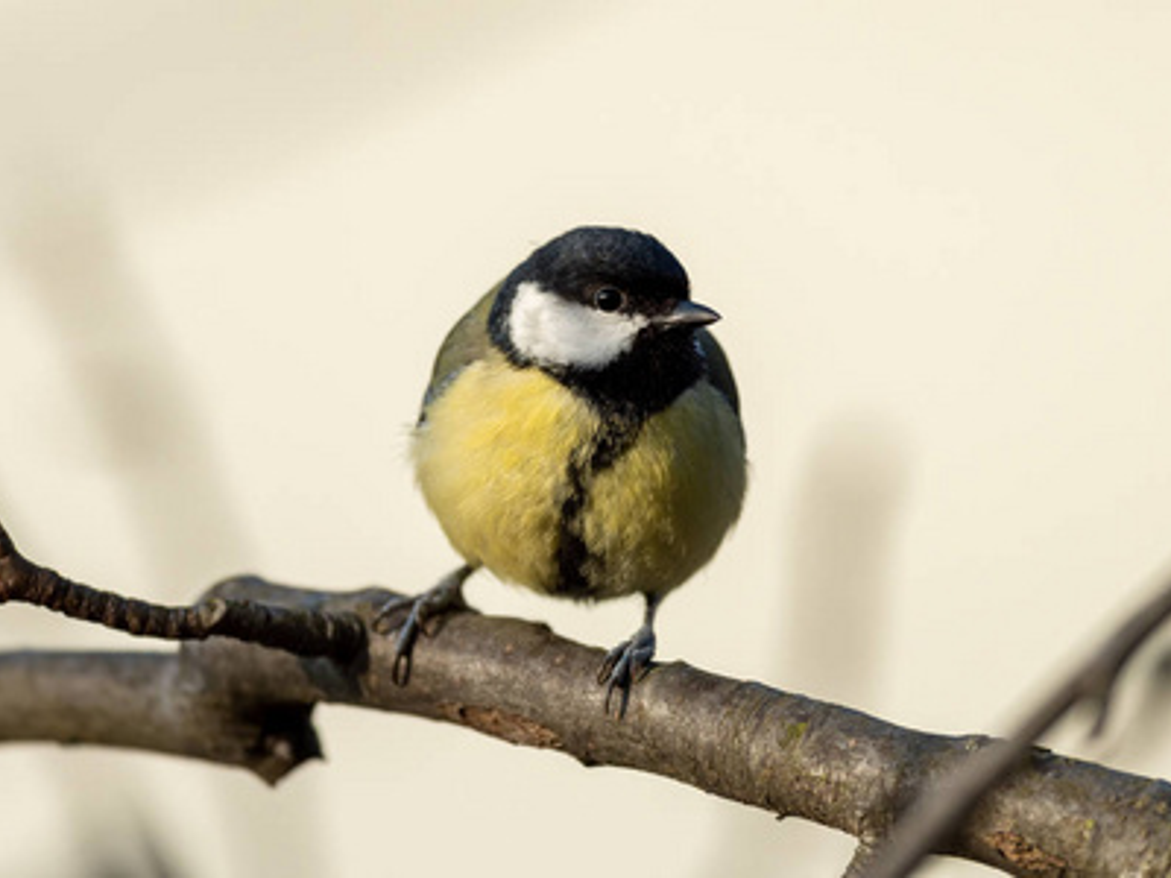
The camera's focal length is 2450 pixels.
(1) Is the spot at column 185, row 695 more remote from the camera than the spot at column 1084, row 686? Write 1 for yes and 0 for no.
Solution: 1
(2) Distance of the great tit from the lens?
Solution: 42.7 centimeters
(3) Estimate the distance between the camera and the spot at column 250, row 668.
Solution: 40.7 centimeters
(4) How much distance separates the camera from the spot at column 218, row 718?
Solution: 41.3 centimeters
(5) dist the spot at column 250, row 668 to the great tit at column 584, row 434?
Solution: 7.0 centimeters
